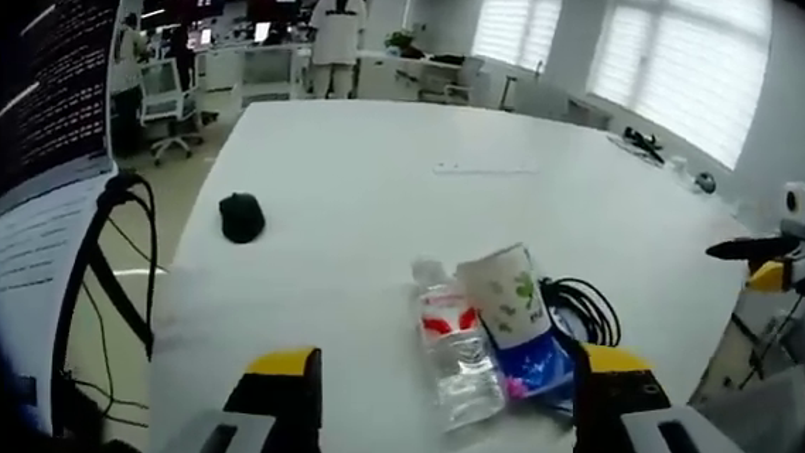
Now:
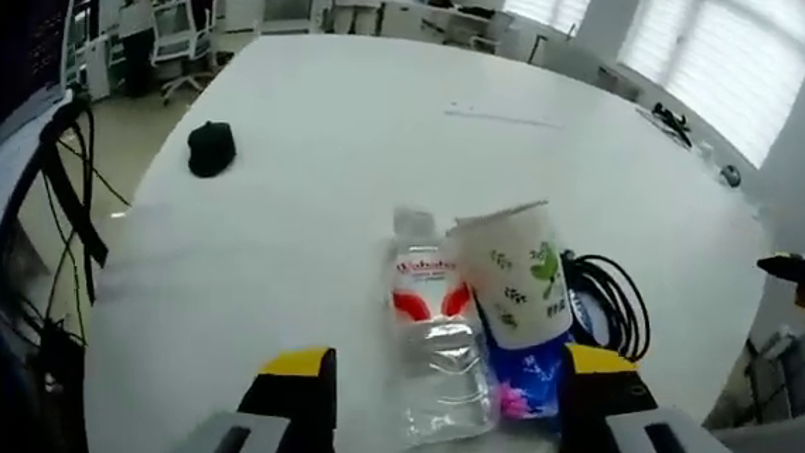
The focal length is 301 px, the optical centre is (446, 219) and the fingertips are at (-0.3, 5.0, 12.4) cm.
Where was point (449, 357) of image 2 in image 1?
[466, 360]
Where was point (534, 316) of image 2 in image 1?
[521, 322]
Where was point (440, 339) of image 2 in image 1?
[458, 346]
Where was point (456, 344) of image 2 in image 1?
[470, 350]
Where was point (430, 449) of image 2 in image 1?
[459, 431]
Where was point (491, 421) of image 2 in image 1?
[501, 403]
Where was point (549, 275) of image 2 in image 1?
[528, 293]
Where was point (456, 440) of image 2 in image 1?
[477, 422]
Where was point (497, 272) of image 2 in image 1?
[493, 296]
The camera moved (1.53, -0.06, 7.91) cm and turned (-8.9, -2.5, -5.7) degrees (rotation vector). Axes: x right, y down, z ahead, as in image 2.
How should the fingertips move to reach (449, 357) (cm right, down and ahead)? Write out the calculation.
Match in image 1: (466, 360)
Lens distortion: too large to triangulate
Depth ≈ 16.1 cm
Right of the camera ≈ 0.2 cm
Down from the camera ≈ 8.0 cm
Offset = (right, down, depth) - fingertips = (0.2, 8.0, 16.1) - (-0.3, 5.0, 12.4) = (0.5, 3.0, 3.7) cm
Between the fingers? no
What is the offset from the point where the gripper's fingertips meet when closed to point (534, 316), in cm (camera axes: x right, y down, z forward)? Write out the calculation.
Match in image 1: (521, 322)
Lens distortion: too large to triangulate
Depth ≈ 15.9 cm
Right of the camera ≈ 5.0 cm
Down from the camera ≈ 5.5 cm
Offset = (right, down, depth) - fingertips = (5.0, 5.5, 15.9) - (-0.3, 5.0, 12.4) = (5.3, 0.5, 3.5) cm
Between the fingers? no
